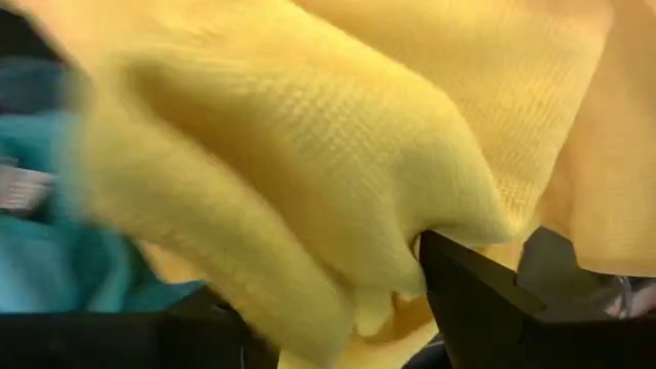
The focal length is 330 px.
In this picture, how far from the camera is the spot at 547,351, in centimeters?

The spot at 547,351 is at a depth of 5.3 cm.

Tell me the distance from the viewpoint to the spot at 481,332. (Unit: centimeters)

The camera is separated from the spot at 481,332 by 7.2 cm.

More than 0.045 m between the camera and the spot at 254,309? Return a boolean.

True

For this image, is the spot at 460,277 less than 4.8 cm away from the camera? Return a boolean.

False

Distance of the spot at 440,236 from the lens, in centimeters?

The estimated depth of the spot at 440,236 from the camera is 9.9 cm.

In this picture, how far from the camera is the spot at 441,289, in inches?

The spot at 441,289 is at a depth of 3.5 in.

